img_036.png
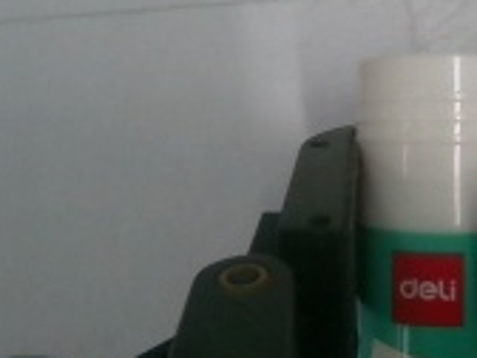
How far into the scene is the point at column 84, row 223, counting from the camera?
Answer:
5.1 in.
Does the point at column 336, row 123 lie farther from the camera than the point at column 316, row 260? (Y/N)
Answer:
Y.
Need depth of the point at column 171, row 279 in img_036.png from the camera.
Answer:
5.0 in.
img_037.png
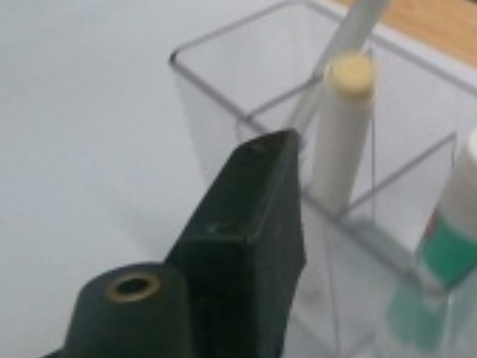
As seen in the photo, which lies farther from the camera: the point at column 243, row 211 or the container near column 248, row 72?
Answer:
The container near column 248, row 72.
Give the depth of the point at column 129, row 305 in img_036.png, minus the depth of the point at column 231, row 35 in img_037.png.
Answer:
-4.2 in.
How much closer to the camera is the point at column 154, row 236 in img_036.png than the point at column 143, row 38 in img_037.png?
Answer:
12.2 in.
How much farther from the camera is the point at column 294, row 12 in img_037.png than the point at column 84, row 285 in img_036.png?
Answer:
4.5 in.
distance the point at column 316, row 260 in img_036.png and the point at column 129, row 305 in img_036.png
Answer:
2.5 in.
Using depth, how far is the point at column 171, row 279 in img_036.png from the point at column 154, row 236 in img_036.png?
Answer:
0.4 in.
